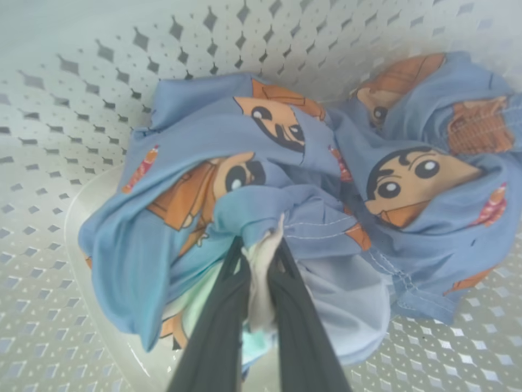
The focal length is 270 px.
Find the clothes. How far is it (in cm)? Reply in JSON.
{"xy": [409, 185], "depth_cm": 12.1}
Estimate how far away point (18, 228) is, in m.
0.115
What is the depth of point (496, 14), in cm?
10.8
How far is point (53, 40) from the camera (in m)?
0.071
